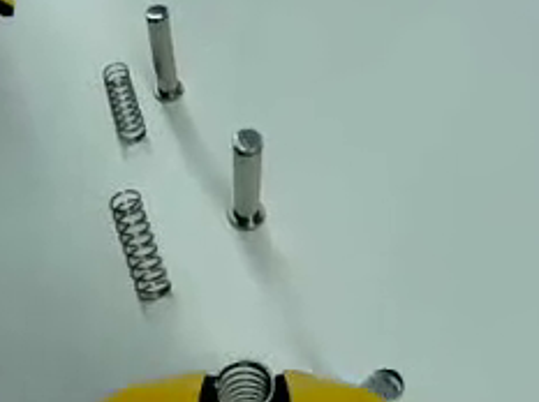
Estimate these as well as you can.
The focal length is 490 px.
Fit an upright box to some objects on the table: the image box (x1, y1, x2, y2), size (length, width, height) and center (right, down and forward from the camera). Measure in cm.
- silver metal pin: [229, 127, 266, 231]; [1.3, 1.1, 5.9]; [-1.0, -0.5, 20.7] cm
- silver metal pin: [146, 5, 185, 102]; [1.3, 0.9, 5.9]; [-5.4, -7.4, 24.6] cm

